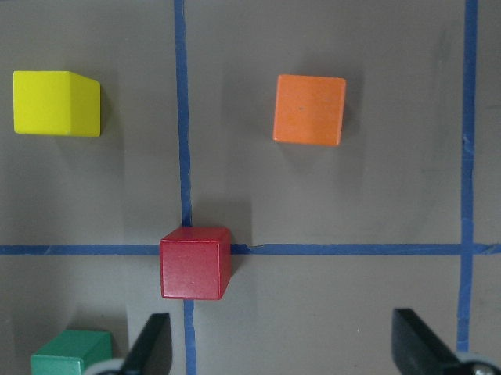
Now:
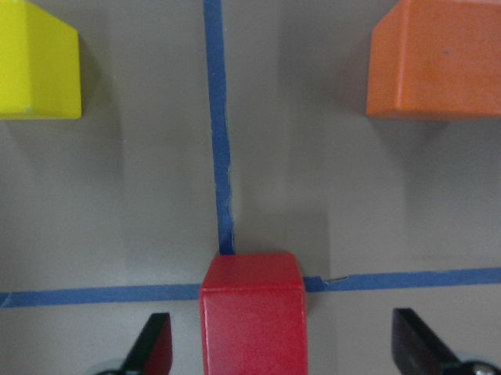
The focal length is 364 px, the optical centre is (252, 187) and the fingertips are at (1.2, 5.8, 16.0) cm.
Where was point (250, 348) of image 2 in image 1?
[188, 278]
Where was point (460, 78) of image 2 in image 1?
[309, 123]
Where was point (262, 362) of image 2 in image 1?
[195, 288]
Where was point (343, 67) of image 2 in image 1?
[261, 110]
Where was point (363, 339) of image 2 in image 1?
[274, 287]
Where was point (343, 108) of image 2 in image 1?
[261, 135]
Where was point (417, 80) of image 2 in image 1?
[284, 124]
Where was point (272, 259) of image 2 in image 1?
[213, 229]
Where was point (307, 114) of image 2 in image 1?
[238, 138]
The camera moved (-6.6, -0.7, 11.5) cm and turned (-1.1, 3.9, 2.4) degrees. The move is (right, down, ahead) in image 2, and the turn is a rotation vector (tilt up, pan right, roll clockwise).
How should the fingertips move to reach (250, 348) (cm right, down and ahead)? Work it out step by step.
Same point in image 1: (188, 278)
Lens distortion: small
Without the rotation = (188, 278) rotated by (1.1, -3.9, -2.4) degrees = (166, 275)
Disparity in x = 166 − 250 = -84 px
Pixels from centre = 166 − 252 = -86 px
Depth = (focal length × move right − pixels from centre × move ahead) ÷ disparity = (364 × (-6.6) − (-86) × 11.5) ÷ (-84) = (-2402.4 − (-989)) ÷ (-84) = -1413.4 ÷ (-84) = 16.8 cm
Right of the camera = (x − centre x) × depth ÷ focal length = (250 − 252) × 16.8 ÷ 364 = -0.1 cm
Down from the camera = (y − centre y) × depth ÷ focal length = (348 − 187) × 16.8 ÷ 364 = 7.4 cm
Offset = (right, down, depth) − fingertips = (-0.1, 7.4, 16.8) − (1.2, 5.8, 16.0) = (-1.3, 1.6, 0.8) cm
Between the fingers? maybe
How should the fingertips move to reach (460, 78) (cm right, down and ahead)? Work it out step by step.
Same point in image 1: (309, 123)
Lens distortion: small
Without the rotation = (309, 123) rotated by (1.1, -3.9, -2.4) degrees = (281, 115)
Disparity in x = 281 − 460 = -179 px
Pixels from centre = 281 − 252 = 29 px
Depth = (focal length × move right − pixels from centre × move ahead) ÷ disparity = (364 × (-6.6) − 29 × 11.5) ÷ (-179) = (-2402.4 − 333.5) ÷ (-179) = -2735.9 ÷ (-179) = 15.3 cm
Right of the camera = (x − centre x) × depth ÷ focal length = (460 − 252) × 15.3 ÷ 364 = 8.7 cm
Down from the camera = (y − centre y) × depth ÷ focal length = (78 − 187) × 15.3 ÷ 364 = -4.6 cm
Offset = (right, down, depth) − fingertips = (8.7, -4.6, 15.3) − (1.2, 5.8, 16.0) = (7.5, -10.4, -0.7) cm
Between the fingers? no
